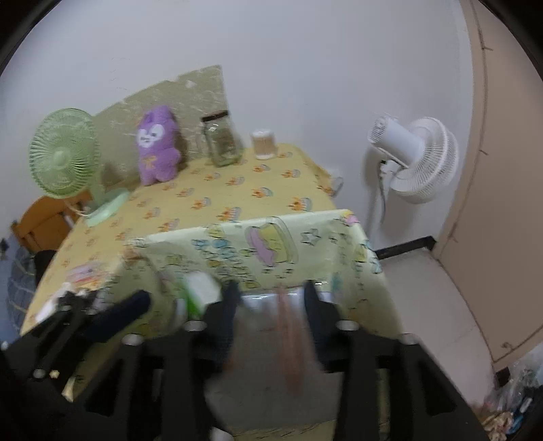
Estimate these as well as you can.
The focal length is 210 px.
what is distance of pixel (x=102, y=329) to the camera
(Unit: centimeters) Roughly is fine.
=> 8 cm.
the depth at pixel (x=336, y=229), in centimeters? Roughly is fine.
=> 15 cm.
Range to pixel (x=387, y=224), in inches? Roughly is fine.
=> 36 in.
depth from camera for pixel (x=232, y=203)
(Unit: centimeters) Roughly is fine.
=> 37 cm.
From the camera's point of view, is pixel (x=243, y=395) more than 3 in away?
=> Yes.
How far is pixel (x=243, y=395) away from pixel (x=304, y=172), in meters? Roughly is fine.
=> 0.40 m.
